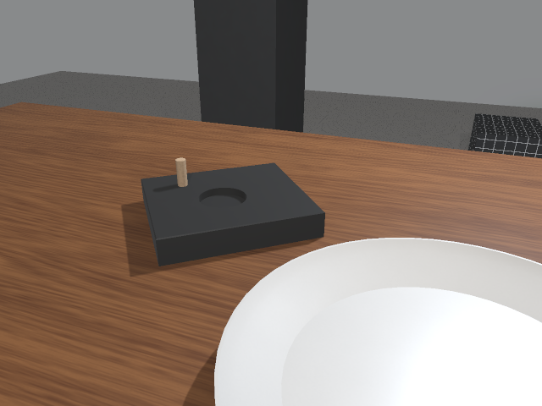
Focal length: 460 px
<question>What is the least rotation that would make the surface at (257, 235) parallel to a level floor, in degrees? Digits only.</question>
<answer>90</answer>
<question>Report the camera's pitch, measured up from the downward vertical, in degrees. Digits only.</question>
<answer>64</answer>
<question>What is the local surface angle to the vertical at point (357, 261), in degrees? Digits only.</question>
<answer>57</answer>
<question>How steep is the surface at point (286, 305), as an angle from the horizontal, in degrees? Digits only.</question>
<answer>32</answer>
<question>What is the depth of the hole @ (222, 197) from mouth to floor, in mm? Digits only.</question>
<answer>4</answer>
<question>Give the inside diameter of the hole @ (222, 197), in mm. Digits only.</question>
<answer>27</answer>
